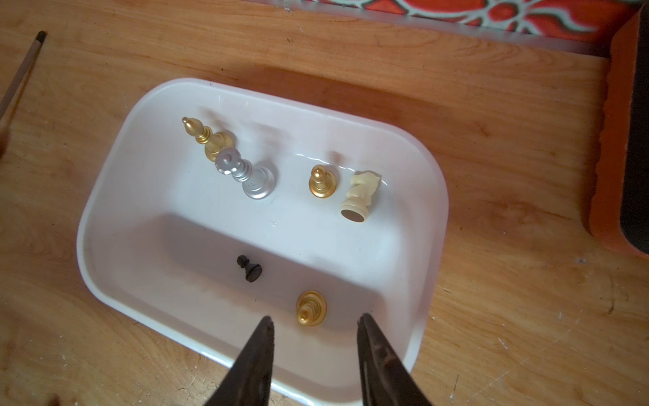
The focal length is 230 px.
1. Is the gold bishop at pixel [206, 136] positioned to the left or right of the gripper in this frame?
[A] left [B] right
[A] left
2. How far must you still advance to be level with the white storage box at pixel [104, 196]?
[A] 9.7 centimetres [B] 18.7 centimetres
[A] 9.7 centimetres
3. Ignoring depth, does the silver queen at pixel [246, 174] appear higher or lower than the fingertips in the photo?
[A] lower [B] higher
[B] higher
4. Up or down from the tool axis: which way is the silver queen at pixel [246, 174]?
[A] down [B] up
[B] up
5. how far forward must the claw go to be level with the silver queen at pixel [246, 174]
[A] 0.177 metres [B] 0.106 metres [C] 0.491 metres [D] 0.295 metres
[B] 0.106 metres
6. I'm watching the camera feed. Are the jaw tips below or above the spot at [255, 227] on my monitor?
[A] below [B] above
[A] below
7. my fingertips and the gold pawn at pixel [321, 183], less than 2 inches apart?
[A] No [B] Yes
[A] No
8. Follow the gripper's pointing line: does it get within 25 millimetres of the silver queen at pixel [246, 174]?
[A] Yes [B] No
[B] No
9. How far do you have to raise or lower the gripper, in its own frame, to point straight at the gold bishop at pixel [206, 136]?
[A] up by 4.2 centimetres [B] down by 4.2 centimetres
[A] up by 4.2 centimetres
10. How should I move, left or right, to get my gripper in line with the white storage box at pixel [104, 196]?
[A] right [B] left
[B] left
